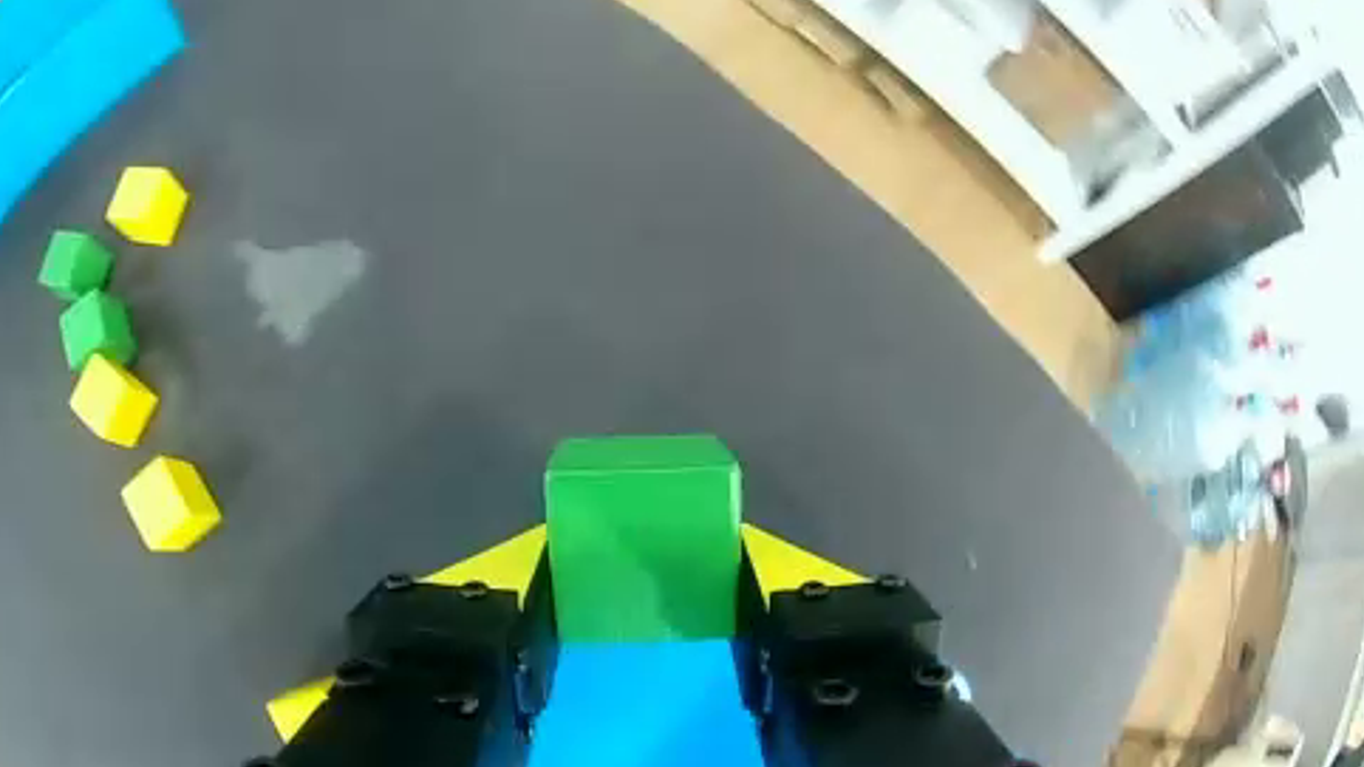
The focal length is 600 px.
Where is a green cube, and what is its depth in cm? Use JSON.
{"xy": [643, 508], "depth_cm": 10.4}
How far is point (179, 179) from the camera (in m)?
0.24
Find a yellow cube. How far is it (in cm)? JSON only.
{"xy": [168, 499], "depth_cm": 17.3}
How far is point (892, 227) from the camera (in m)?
0.32
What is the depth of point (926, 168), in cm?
130.7
